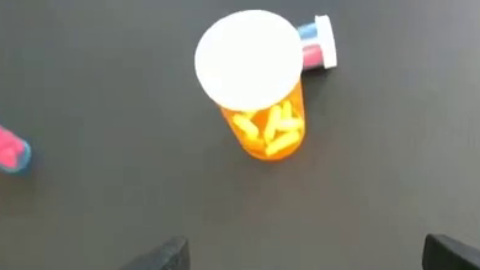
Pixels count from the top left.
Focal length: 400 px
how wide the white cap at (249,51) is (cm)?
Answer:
Approx. 5 cm.
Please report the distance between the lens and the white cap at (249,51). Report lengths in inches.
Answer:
Approx. 7 in.
